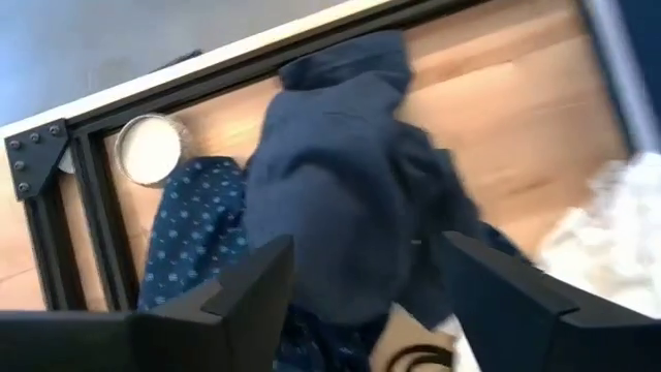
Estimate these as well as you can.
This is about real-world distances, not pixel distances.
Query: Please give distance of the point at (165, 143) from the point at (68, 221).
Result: Approx. 13.1 centimeters.
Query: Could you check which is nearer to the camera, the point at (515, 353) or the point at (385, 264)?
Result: The point at (515, 353).
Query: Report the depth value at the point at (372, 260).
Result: Approx. 21.5 centimeters.
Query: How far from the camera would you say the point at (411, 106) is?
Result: Approx. 28.8 centimeters.
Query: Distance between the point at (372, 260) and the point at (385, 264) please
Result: Approx. 1.1 centimeters.
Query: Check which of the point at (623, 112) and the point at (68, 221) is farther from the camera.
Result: The point at (68, 221).
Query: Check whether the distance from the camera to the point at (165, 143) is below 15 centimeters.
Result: No.
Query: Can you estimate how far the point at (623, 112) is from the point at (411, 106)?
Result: Approx. 16.8 centimeters.
